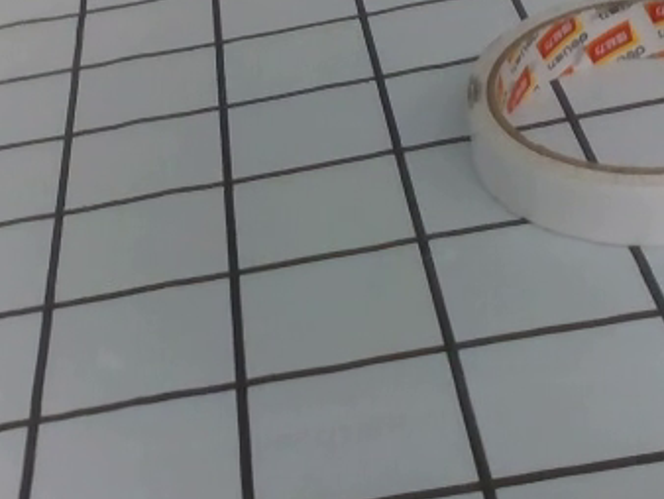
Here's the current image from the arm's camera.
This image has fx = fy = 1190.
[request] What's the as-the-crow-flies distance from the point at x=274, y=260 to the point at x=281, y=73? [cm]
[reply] 9.4
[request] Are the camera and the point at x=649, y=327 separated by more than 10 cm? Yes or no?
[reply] Yes
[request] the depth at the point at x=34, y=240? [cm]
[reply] 33.0
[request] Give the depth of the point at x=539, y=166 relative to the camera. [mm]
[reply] 290
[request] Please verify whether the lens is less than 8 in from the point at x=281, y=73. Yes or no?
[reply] No
